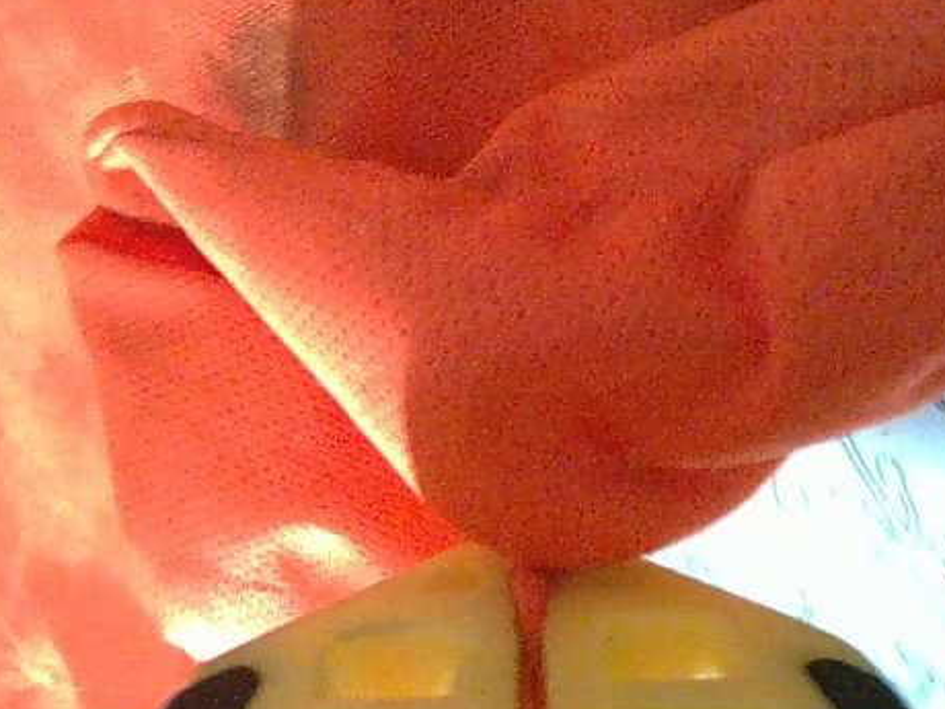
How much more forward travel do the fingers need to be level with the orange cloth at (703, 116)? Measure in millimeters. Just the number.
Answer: 13
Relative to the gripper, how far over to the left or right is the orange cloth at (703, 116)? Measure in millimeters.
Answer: right 18
